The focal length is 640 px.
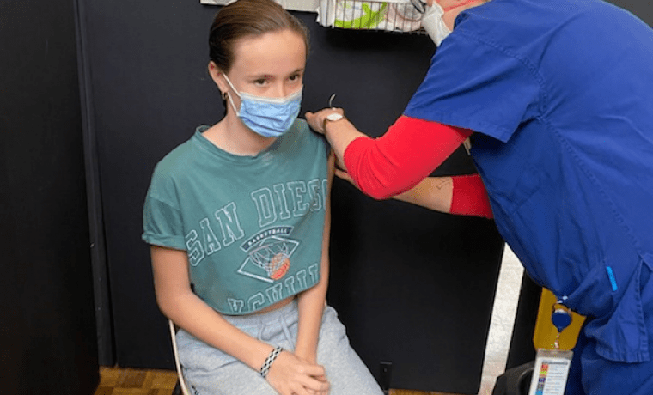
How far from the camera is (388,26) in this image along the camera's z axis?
4.96 feet

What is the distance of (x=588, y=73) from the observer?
0.97 meters

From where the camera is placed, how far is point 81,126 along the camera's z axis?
70.2 inches

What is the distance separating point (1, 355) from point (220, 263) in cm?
54

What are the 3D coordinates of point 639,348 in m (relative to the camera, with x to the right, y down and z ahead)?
(0.51, 0.24, 1.04)

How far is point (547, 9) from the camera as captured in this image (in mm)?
1014

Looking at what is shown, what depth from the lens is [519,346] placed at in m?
2.05

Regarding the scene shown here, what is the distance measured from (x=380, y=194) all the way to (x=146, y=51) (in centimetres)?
86

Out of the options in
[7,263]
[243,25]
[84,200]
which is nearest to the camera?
[243,25]

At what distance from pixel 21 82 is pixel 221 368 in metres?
0.77

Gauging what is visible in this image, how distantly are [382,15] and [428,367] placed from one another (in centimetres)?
118

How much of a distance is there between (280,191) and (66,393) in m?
0.99

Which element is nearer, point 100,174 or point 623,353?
point 623,353

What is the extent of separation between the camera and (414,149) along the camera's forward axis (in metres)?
1.09

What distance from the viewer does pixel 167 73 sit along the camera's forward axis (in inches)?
67.5

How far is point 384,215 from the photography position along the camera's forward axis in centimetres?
187

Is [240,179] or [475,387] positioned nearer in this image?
[240,179]

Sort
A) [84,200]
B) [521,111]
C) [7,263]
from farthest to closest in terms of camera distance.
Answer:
[84,200] → [7,263] → [521,111]

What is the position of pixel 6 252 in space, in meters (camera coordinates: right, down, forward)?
(-0.71, 0.12, 1.42)

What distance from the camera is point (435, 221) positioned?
1.88m

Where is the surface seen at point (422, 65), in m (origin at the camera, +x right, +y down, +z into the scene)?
(0.25, -0.34, 1.68)

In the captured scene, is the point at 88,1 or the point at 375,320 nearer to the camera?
the point at 88,1

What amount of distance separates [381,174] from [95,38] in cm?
97
